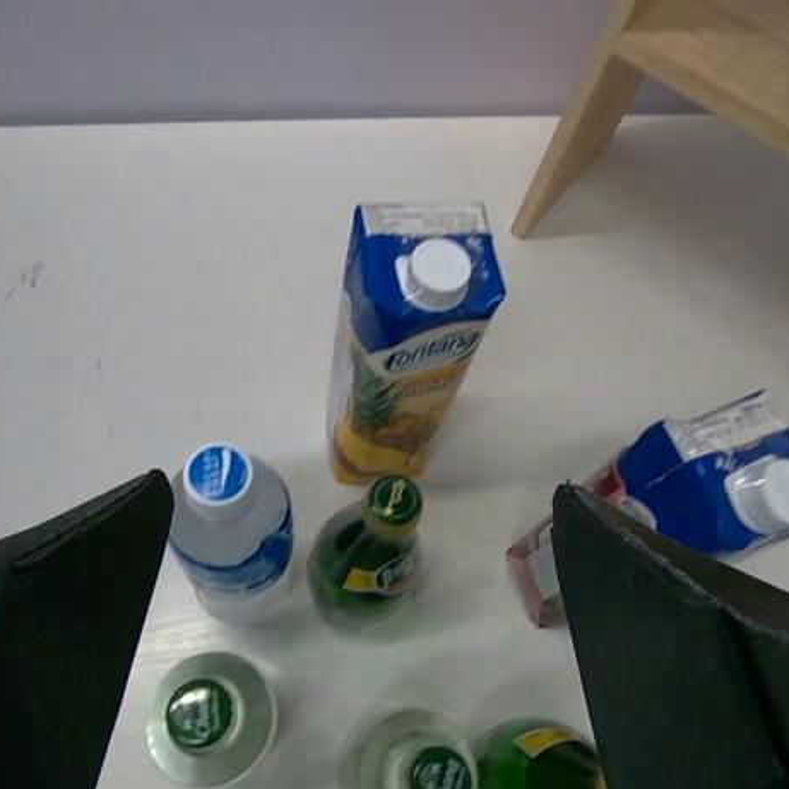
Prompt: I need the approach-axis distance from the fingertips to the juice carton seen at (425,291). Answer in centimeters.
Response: 15.8

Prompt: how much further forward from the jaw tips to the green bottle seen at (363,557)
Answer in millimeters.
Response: 85

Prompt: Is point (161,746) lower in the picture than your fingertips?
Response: yes

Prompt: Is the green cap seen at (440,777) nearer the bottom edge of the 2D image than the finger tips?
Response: yes

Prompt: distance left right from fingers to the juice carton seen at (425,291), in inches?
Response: 0.9 right

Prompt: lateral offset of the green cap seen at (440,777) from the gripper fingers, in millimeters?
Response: 29 right

